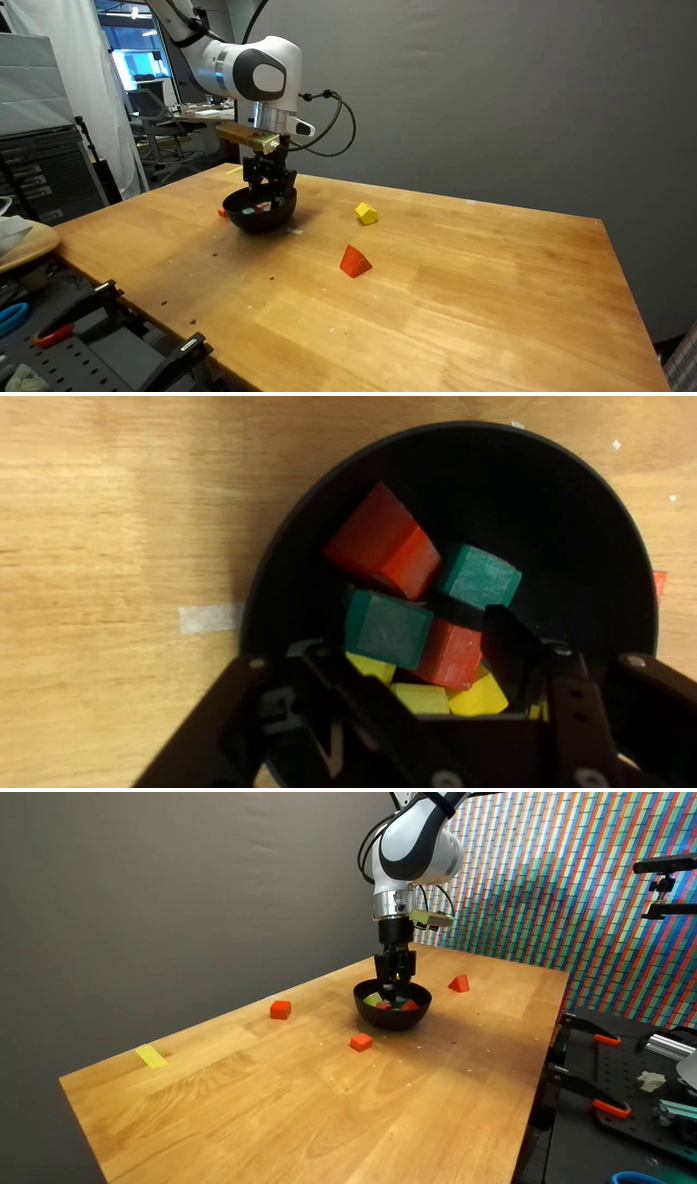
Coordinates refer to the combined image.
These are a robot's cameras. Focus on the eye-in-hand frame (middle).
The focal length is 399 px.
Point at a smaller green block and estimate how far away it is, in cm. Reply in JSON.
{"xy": [486, 578], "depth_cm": 17.5}
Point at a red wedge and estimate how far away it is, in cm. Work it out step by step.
Position in the image: (376, 533)
Opposite edges: (349, 516), (430, 580)
Size in the image = sqrt((430 - 349)**2 + (580 - 516)**2) = 103 px
Real size ~ 4.4 cm
Distance = focal length * real size / size in the image = 399 * 4.4 / 103 = 17.0 cm
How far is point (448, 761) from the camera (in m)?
0.072
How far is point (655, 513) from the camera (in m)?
0.237
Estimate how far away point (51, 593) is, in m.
0.183
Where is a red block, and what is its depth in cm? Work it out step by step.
Position in the image: (456, 657)
Opposite edges: (440, 685), (460, 626)
Size in the image = sqrt((460 - 440)**2 + (685 - 626)**2) = 62 px
Real size ~ 2.7 cm
Distance = focal length * real size / size in the image = 399 * 2.7 / 62 = 17.4 cm
